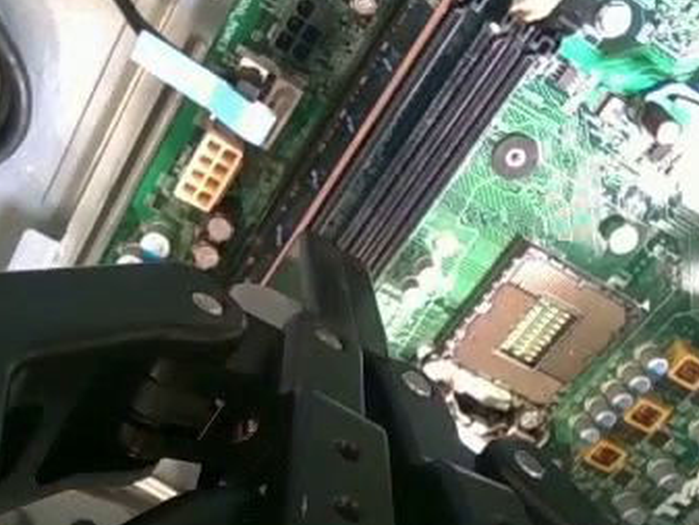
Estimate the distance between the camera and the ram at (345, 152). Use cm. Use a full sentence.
The ram at (345, 152) appears at a camera distance of 17.7 cm.
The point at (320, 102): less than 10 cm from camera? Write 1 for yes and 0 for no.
0
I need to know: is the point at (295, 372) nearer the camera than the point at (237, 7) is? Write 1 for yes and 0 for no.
1
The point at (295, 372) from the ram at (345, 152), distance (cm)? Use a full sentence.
distance from the point at (295, 372) to the ram at (345, 152) is roughly 7.7 cm
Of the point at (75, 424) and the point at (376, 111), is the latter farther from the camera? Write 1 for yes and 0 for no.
1
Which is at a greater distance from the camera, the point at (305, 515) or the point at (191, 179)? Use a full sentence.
Ranking the point at (305, 515) and the point at (191, 179) by depth, the farther comes out as the point at (191, 179).
